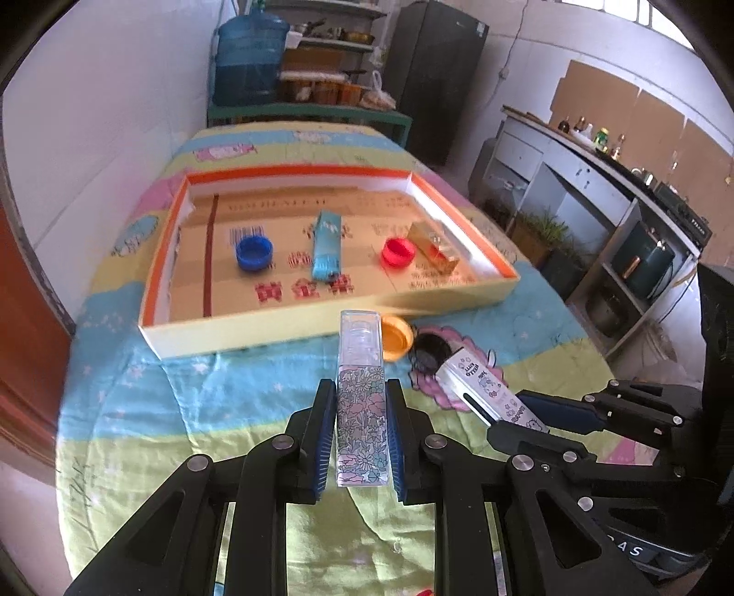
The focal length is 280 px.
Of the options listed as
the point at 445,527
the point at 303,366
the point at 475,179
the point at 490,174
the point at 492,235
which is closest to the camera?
the point at 445,527

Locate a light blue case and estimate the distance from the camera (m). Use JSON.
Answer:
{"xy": [327, 245], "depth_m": 0.231}

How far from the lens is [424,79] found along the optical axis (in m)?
1.496

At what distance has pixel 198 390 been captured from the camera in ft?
0.472

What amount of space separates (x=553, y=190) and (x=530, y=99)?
92.2 cm

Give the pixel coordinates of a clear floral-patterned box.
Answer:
(361, 413)

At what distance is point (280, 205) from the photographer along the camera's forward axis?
0.288 m

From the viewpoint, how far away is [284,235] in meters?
0.245

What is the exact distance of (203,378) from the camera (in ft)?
0.491

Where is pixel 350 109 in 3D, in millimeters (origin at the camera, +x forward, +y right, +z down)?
(886, -45, -793)

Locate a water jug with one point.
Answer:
(250, 55)

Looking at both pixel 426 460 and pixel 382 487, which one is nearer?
pixel 426 460

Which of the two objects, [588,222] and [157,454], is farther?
[588,222]

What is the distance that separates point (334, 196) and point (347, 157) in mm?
192

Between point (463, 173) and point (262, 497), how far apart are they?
258.3 cm

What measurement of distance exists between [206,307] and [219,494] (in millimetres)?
152

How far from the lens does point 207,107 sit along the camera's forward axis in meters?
0.670

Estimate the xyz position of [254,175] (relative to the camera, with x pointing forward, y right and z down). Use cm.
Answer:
(29.1, -12.8, -16.4)

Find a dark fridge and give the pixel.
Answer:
(436, 74)

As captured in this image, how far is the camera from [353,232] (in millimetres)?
270

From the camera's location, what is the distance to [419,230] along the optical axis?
0.899ft

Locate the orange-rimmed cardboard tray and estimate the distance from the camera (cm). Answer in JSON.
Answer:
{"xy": [321, 328], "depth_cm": 18.2}

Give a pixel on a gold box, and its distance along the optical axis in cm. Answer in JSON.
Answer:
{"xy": [434, 248], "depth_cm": 26.3}
